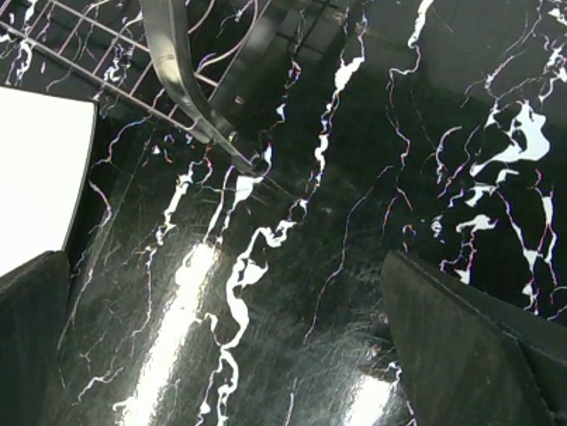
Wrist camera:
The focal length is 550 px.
**In this picture, how far from the camera is the spot at x=206, y=85? A rough figure will do.**
~422 millimeters

**What is the true 3D distance from the spot at x=514, y=139 to the spot at x=563, y=45? A rough figure will do.**
~69 millimeters

**i need the depth for the spot at x=519, y=412
A rough figure will do.**
~84 millimeters

**Would you say the spot at x=104, y=58 or the spot at x=425, y=94 is farther from the camera?**
The spot at x=104, y=58

**Calculate the distance from the spot at x=206, y=85 to the spot at x=104, y=58. A rough figure will do.**
~100 millimeters

**Which is further off, the spot at x=514, y=139 or the spot at x=61, y=38?**
The spot at x=61, y=38

